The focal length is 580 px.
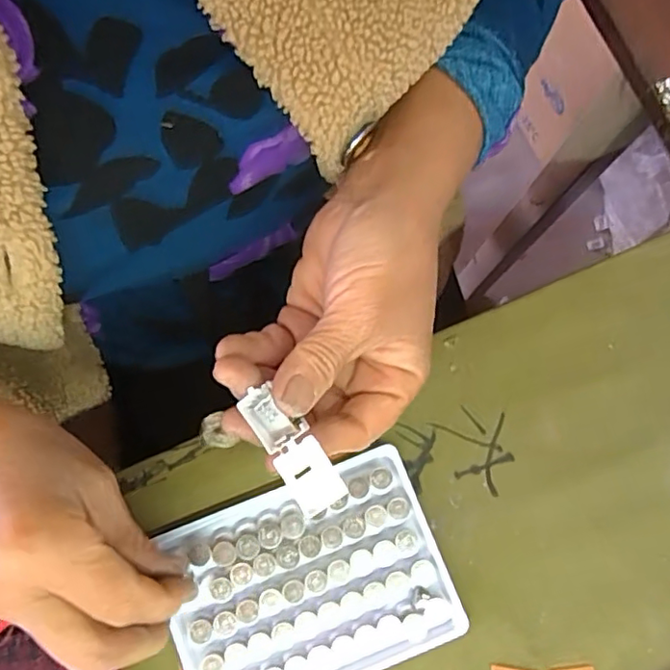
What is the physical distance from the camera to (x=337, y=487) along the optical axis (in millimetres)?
223

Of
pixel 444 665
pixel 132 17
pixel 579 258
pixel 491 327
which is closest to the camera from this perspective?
pixel 132 17

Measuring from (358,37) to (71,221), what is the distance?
14.3 centimetres

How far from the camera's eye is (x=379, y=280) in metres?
0.242

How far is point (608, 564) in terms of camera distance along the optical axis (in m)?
0.279

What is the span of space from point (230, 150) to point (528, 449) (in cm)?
20.2

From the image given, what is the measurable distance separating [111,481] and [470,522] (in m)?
0.170

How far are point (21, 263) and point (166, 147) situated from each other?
78mm

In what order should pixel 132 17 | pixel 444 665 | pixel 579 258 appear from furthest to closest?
pixel 579 258 → pixel 444 665 → pixel 132 17

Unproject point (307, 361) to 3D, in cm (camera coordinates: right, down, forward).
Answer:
(-1.1, 1.1, 23.4)

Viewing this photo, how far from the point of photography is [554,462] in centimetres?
29.0

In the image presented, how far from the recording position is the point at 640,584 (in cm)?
27.7

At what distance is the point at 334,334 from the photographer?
9.35 inches

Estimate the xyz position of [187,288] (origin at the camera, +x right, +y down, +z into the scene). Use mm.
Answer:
(-95, -29, 375)

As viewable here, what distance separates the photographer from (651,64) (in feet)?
1.312

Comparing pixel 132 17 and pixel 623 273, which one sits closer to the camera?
pixel 132 17

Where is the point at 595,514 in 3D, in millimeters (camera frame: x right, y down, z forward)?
(127, 88, 284)

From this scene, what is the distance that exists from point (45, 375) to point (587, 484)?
0.339 meters

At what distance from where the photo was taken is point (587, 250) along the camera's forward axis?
115.5 centimetres

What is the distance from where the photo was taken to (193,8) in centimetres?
23.2

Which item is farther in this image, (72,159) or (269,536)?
(269,536)

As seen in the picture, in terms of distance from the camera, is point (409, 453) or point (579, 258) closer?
point (409, 453)

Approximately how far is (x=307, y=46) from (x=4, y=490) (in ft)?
0.673
